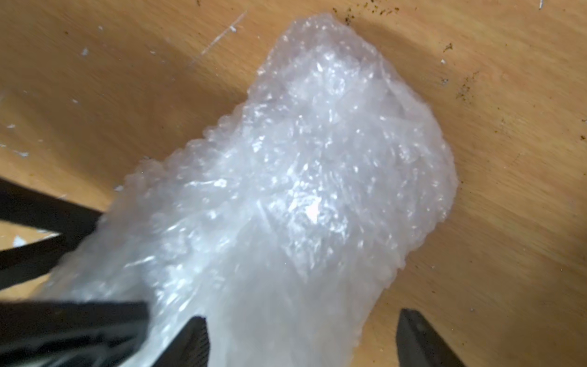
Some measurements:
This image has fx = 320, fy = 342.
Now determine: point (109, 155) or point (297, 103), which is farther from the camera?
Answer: Point (109, 155), by depth.
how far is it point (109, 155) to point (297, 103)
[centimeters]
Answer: About 15.2 centimetres, straight-line.
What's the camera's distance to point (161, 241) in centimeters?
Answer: I'd estimate 11.6 centimetres.
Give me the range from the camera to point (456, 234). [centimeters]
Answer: 18.5 centimetres from the camera.
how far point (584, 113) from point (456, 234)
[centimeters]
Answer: roughly 11.0 centimetres
